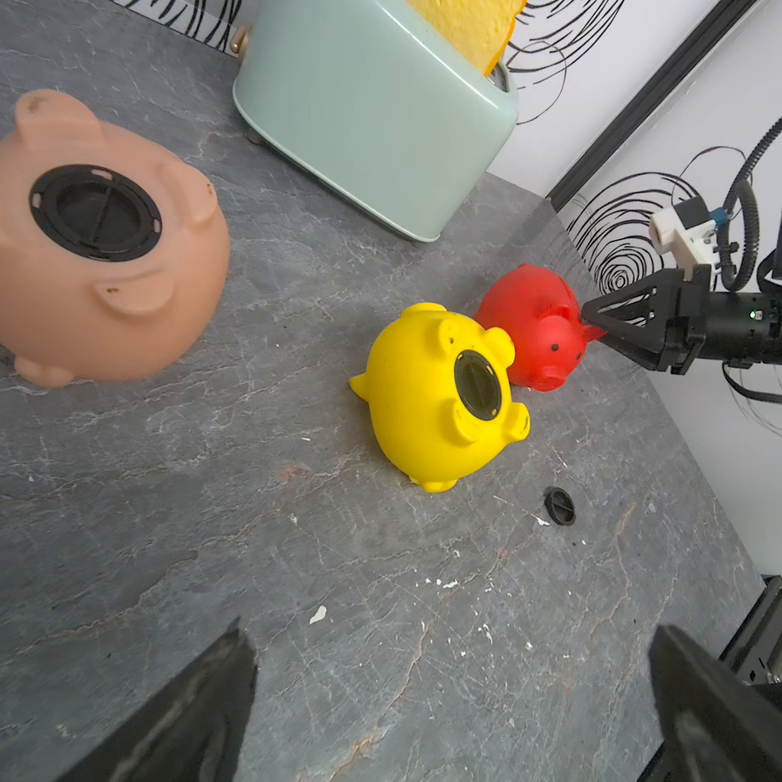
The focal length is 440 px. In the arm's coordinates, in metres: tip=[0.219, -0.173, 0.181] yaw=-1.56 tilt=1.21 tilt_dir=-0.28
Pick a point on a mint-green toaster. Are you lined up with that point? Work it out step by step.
Mint-green toaster: pixel (356, 90)
Spot straight below the gripper: (226, 701)
Error right in the picture ≈ -0.036 m (measured in the arm's xy plane; from this camera angle, the point appears right of the landing spot)
Error up in the picture ≈ 0.391 m
Picture right, in the arm's axes = (cos(yaw), sin(yaw)) = (cos(-1.56), sin(-1.56)) = (0.011, -1.000)
Picture up, in the arm's axes = (-sin(yaw), cos(yaw)) = (1.000, 0.011)
Move = error right × picture right + error up × picture up = -0.036 × (0.011, -1.000) + 0.391 × (1.000, 0.011) = (0.391, 0.040) m
Goal = tip + move = (0.219, -0.173) + (0.391, 0.040) = (0.610, -0.133) m
Length of the move = √(0.391² + 0.040²) = 0.393 m
Lined up (within 0.02 m)? 0.393 ≥ 0.02, so no
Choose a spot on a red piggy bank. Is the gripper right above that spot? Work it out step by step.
Red piggy bank: pixel (529, 305)
Spot straight below the gripper: (226, 701)
Error right in the picture ≈ 0.162 m
Error up in the picture ≈ 0.288 m
Picture right, in the arm's axes = (cos(yaw), sin(yaw)) = (cos(-1.56), sin(-1.56)) = (0.011, -1.000)
Picture up, in the arm's axes = (-sin(yaw), cos(yaw)) = (1.000, 0.011)
Move = error right × picture right + error up × picture up = 0.162 × (0.011, -1.000) + 0.288 × (1.000, 0.011) = (0.290, -0.159) m
Goal = tip + move = (0.219, -0.173) + (0.290, -0.159) = (0.509, -0.332) m
Length of the move = √(0.290² + (-0.159)²) = 0.331 m
Lined up (within 0.02 m)? 0.331 ≥ 0.02, so no
